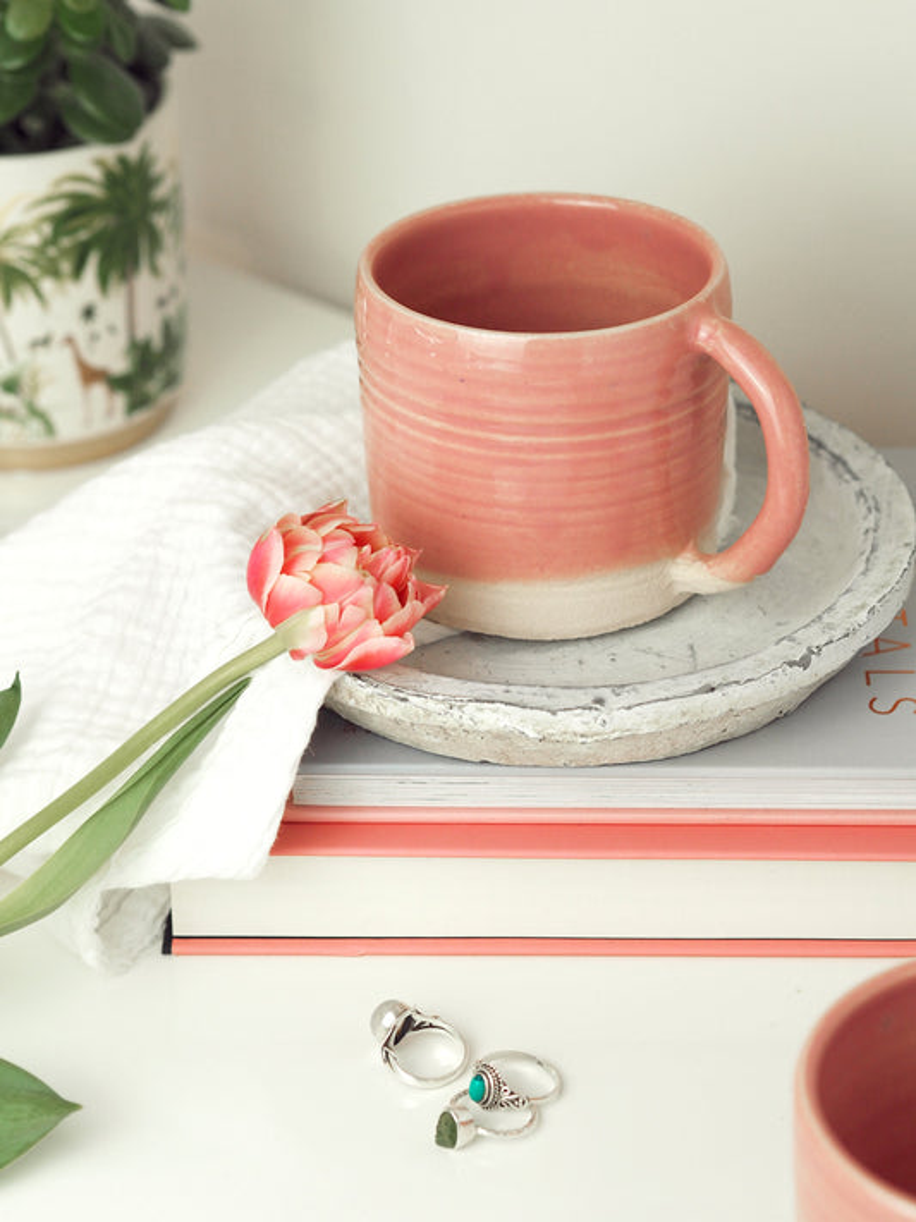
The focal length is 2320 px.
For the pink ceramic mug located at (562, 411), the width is ten centimetres.
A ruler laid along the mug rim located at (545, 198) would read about nine centimetres.
